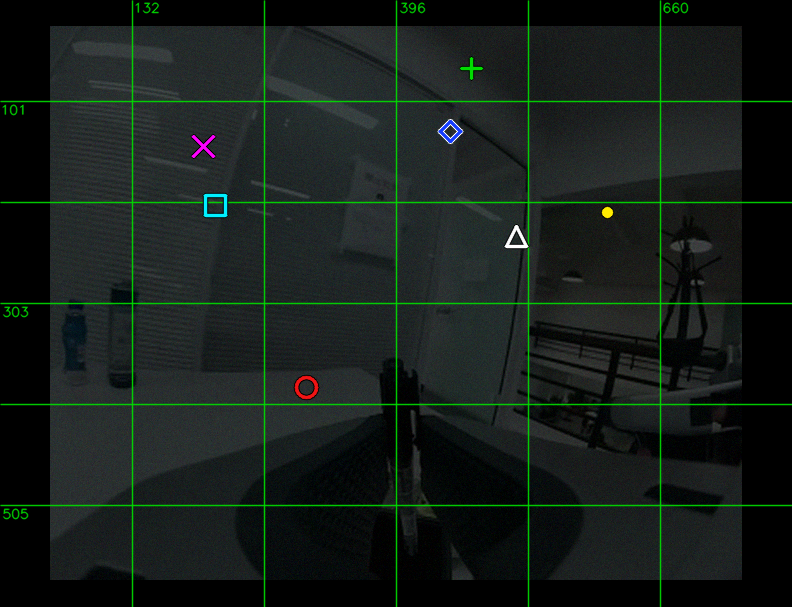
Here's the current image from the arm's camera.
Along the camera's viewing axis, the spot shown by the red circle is 776mm out.
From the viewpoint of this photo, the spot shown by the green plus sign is 1508mm away.
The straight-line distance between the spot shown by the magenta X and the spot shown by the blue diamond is 1399mm.
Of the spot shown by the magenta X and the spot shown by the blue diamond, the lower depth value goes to the spot shown by the magenta X.
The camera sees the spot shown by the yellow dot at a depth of 3156mm.
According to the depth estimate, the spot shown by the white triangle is 1992mm from the camera.
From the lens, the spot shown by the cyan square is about 889mm away.
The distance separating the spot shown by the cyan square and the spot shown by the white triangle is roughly 2066mm.
